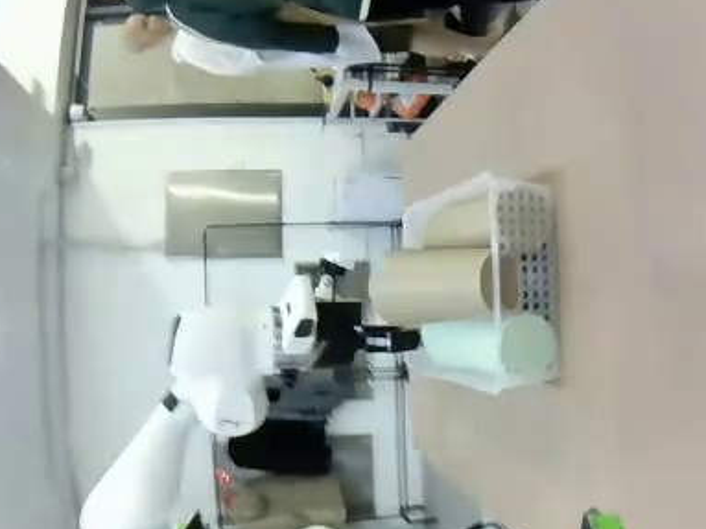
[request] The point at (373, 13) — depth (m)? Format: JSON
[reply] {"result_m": 2.062}
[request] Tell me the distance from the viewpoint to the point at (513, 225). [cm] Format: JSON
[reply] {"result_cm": 61.6}
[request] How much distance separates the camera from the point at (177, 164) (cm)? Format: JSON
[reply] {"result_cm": 422.0}
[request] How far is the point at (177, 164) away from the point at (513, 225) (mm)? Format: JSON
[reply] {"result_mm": 3874}
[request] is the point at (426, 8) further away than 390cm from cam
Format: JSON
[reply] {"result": false}
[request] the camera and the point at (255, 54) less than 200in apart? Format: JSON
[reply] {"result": true}
